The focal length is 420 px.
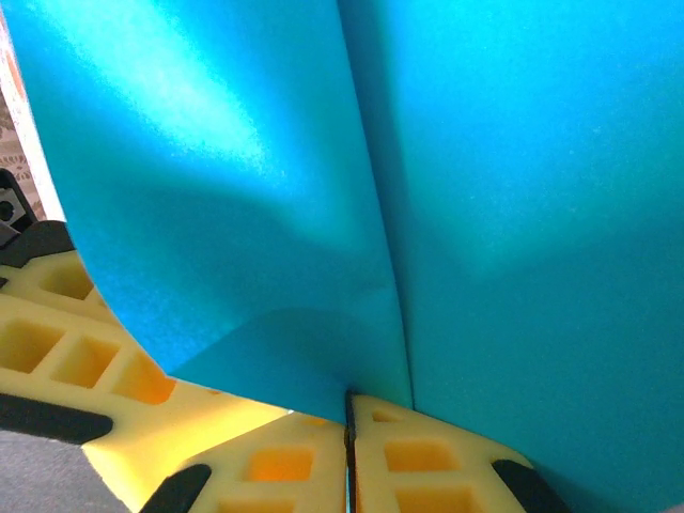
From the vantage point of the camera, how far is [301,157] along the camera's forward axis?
63 millimetres

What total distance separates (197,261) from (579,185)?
0.055 meters

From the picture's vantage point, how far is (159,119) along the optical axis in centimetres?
5.9

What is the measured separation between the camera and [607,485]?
0.057 meters

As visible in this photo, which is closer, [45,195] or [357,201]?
[357,201]

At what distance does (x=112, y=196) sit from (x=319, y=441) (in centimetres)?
5.1

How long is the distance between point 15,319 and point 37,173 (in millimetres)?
475

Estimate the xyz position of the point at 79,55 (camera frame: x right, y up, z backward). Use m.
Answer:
(-0.035, 0.027, -0.055)

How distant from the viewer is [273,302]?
70mm

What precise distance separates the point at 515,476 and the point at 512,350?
1.8cm

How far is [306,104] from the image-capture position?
60mm

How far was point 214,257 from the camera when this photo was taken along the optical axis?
0.066m

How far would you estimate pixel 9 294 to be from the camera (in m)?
0.084

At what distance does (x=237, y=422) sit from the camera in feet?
0.272

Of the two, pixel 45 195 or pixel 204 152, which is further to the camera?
pixel 45 195

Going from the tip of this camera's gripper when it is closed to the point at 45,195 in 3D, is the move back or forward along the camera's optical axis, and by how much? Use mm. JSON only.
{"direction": "forward", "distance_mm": 367}

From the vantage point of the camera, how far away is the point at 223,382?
0.072 metres

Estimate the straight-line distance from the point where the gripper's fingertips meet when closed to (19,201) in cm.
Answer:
11.8

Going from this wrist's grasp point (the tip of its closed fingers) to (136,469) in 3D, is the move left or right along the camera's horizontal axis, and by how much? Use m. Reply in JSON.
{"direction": "left", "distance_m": 0.037}

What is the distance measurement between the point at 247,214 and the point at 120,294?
0.025 metres

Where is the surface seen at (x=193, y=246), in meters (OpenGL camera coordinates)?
(-0.024, 0.002, -0.066)

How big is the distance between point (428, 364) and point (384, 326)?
11 millimetres

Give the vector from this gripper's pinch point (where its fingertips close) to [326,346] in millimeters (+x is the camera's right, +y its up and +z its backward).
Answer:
(-5, 19, 19)

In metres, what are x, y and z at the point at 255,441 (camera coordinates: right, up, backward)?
(-0.015, -0.031, -0.070)
